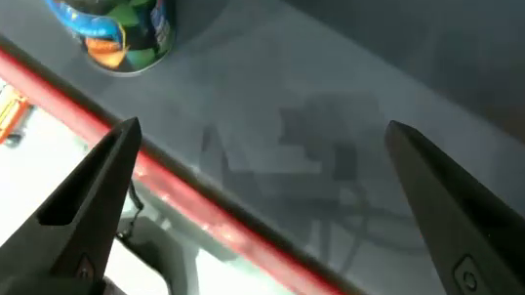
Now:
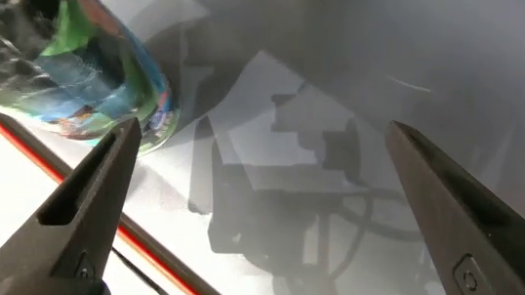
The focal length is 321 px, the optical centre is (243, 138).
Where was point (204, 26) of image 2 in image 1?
out of view
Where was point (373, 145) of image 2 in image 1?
[328, 50]
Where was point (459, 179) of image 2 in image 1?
on the gripper
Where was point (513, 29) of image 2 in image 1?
out of view
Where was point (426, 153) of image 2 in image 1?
on the gripper
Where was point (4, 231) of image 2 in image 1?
out of view
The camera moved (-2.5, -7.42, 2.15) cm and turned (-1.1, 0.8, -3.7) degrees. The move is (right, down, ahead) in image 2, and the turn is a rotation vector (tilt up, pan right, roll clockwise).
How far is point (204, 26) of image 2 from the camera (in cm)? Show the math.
Match in image 1: out of view, so can't triangulate
Estimated depth ≈ 24.5 cm
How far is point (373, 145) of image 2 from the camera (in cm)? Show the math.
Match in image 1: (328, 50)
Lens distortion: small
Without the rotation = (328, 50) rotated by (1.1, -0.8, 3.7) degrees = (329, 49)
Shift in y = 49 − 145 = -96 px
Pixels from centre = 49 − 138 = -89 px
Depth = (focal length × move down − pixels from centre × move ahead) ÷ shift = (321 × (-7.42) − (-89) × 2.15) ÷ (-96) = (-2381.82 − (-191.35)) ÷ (-96) = -2190.47 ÷ (-96) = 22.8 cm
